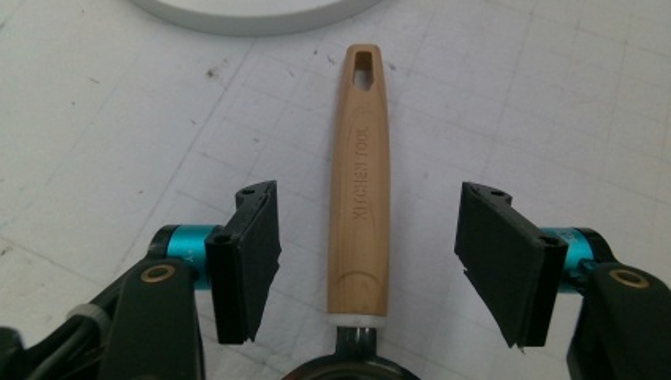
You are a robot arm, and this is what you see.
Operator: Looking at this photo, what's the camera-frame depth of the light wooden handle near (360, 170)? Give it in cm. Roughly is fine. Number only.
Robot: 13
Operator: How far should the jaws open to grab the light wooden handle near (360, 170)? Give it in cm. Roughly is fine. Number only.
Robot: 2
